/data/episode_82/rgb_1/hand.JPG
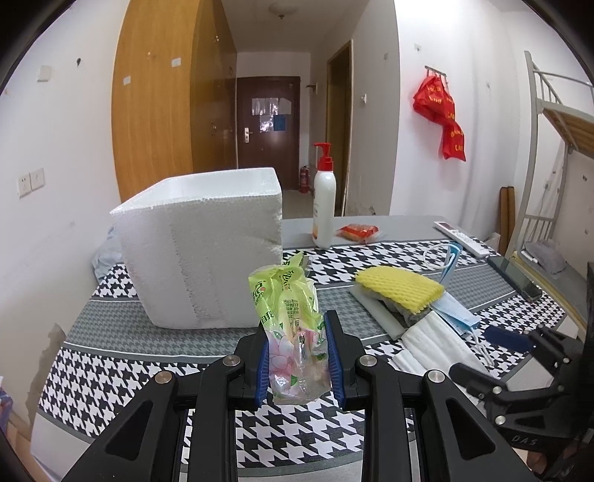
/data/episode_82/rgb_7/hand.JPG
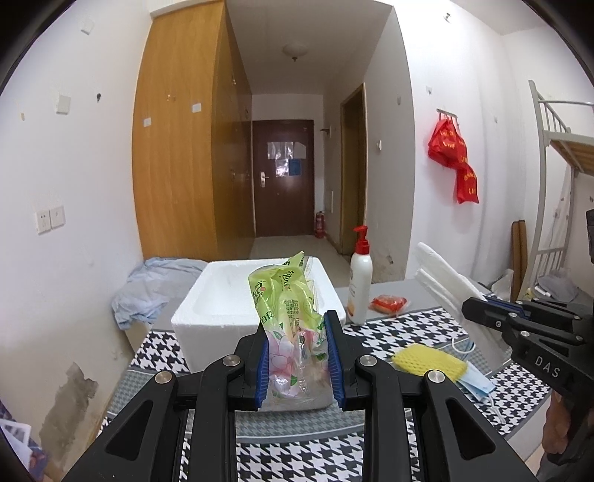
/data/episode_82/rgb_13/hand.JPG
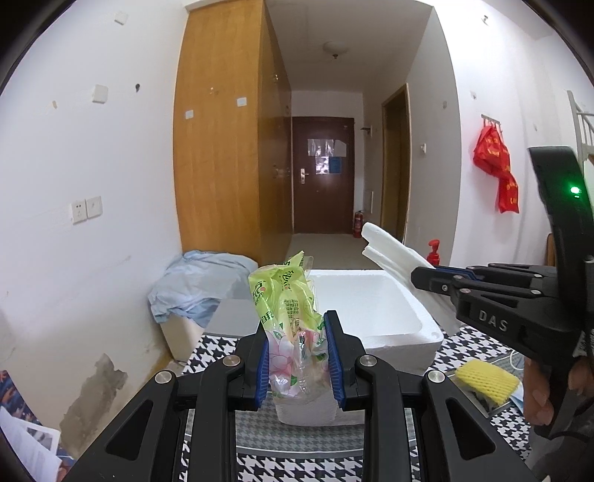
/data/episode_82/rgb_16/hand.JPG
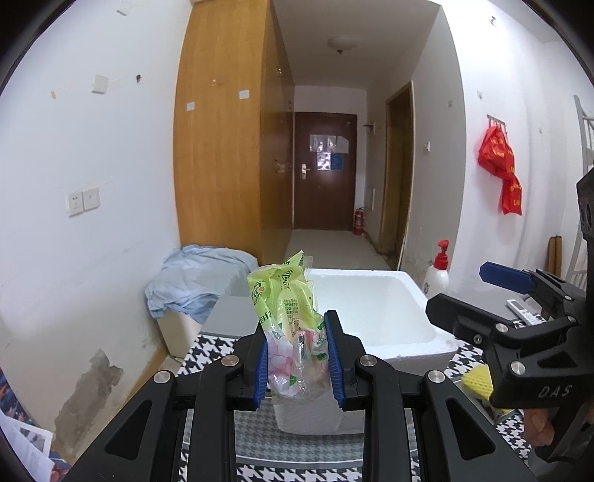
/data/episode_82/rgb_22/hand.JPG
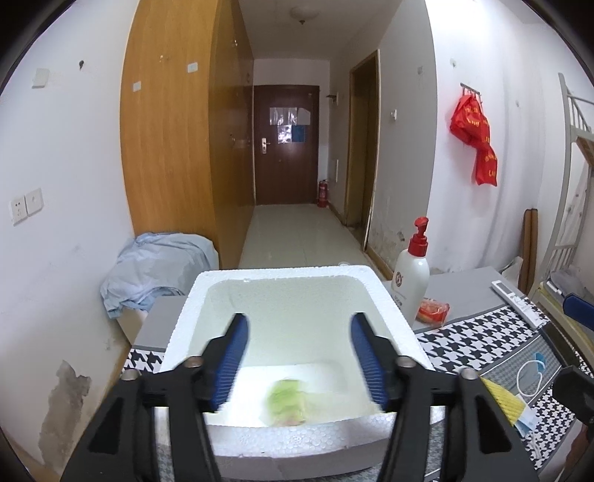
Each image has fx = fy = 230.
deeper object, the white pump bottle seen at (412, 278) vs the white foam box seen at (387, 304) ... the white pump bottle
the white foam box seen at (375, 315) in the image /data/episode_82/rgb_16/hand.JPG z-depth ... 33.2 cm
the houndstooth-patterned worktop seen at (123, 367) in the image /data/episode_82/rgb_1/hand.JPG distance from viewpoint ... 18.9 cm
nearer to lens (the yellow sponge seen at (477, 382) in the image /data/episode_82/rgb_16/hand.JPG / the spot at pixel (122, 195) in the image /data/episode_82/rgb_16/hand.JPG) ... the yellow sponge seen at (477, 382) in the image /data/episode_82/rgb_16/hand.JPG
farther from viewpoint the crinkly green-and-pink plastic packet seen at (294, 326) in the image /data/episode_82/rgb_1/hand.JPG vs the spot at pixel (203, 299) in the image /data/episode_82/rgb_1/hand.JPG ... the spot at pixel (203, 299) in the image /data/episode_82/rgb_1/hand.JPG
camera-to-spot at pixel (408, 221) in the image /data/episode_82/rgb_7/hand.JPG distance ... 141.4 cm
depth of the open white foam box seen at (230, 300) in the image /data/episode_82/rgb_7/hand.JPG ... 36.3 cm
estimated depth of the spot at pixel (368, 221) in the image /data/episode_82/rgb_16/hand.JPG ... 339.4 cm
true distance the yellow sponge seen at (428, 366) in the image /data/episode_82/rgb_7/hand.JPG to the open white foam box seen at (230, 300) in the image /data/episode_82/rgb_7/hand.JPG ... 32.9 cm
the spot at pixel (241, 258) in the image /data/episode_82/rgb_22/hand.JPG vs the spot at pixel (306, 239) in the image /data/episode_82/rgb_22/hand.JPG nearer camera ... the spot at pixel (241, 258) in the image /data/episode_82/rgb_22/hand.JPG
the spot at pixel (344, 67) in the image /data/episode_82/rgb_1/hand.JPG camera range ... 198.8 cm
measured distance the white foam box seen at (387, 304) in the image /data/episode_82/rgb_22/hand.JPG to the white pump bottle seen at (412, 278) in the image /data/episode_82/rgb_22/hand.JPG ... 13.7 cm
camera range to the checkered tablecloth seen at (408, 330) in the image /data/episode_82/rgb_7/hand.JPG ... 41.9 cm
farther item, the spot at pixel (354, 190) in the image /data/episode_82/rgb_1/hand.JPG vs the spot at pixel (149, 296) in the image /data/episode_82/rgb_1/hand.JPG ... the spot at pixel (354, 190) in the image /data/episode_82/rgb_1/hand.JPG
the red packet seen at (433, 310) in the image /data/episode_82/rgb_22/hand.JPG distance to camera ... 36.6 cm
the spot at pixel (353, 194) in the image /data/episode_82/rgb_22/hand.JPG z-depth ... 269.3 cm
